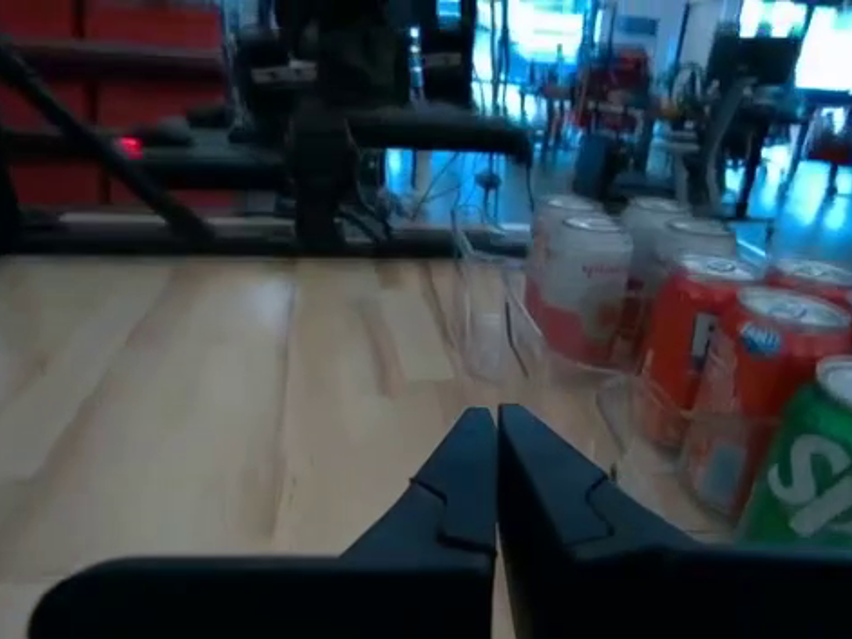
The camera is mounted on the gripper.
To be centred horizontally in the shot, must the red can located at (785, 328) move to the right or to the left?

left

Is the red can located at (785, 328) a place that the white can located at (588, 254) reaches by moving closer to the camera or farther from the camera?

closer

Could you check if the white can located at (588, 254) is to the left or right of the red can located at (785, 328) in this image?

left

Given a 10 cm finger opening, is the white can located at (588, 254) narrow enough?

yes

